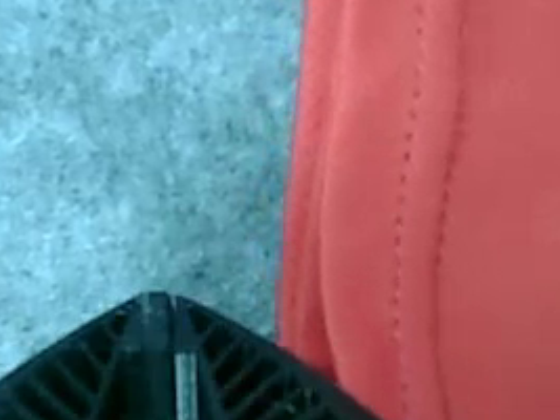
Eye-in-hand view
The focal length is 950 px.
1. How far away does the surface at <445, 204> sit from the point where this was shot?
0.127 m
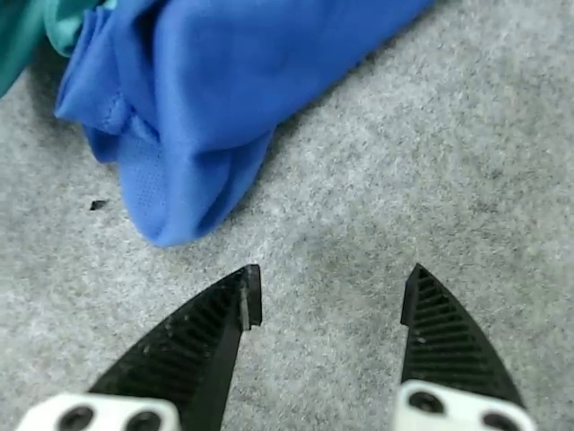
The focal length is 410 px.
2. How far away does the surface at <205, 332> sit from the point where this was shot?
0.100 m
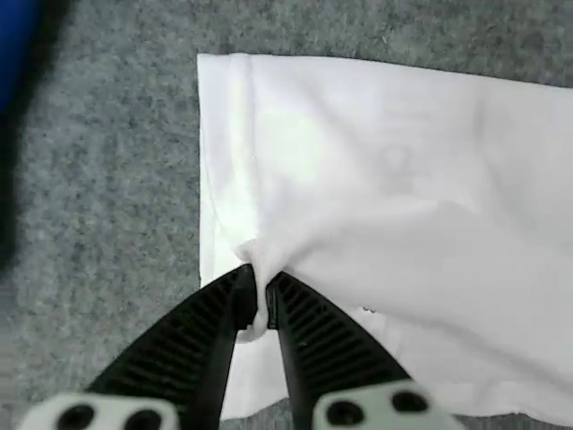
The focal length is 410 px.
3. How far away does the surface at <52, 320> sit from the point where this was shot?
0.165 m
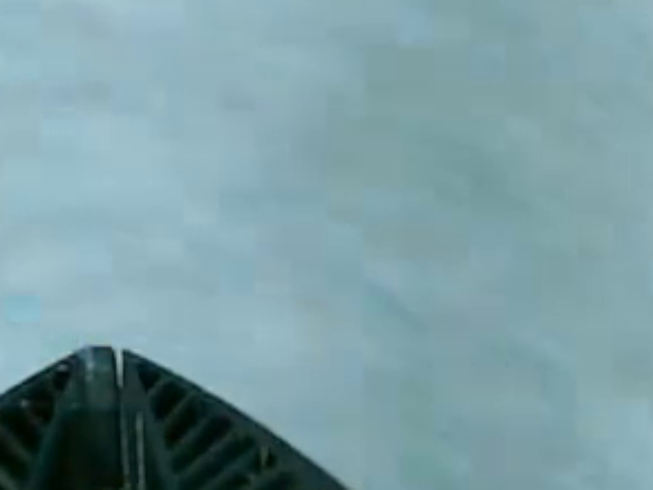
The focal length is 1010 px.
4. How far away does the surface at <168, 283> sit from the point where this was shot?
0.255 m
